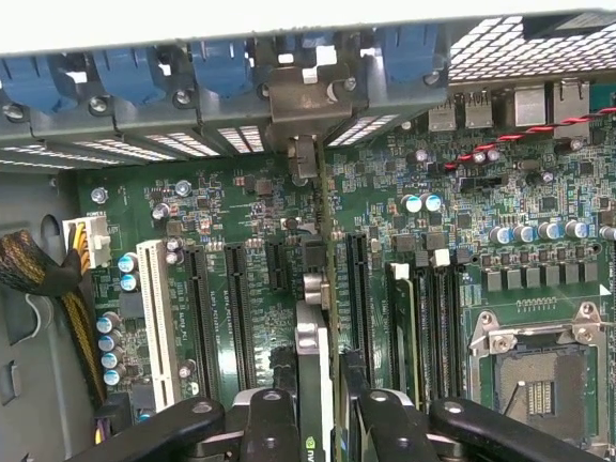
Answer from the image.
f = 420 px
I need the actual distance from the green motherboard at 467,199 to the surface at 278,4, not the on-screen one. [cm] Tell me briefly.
roughly 18.3 centimetres
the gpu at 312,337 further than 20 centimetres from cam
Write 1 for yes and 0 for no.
0
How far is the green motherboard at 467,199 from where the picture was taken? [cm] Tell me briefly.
About 22.0 centimetres.
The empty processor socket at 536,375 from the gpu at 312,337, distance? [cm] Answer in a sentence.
I get 15.0 centimetres.
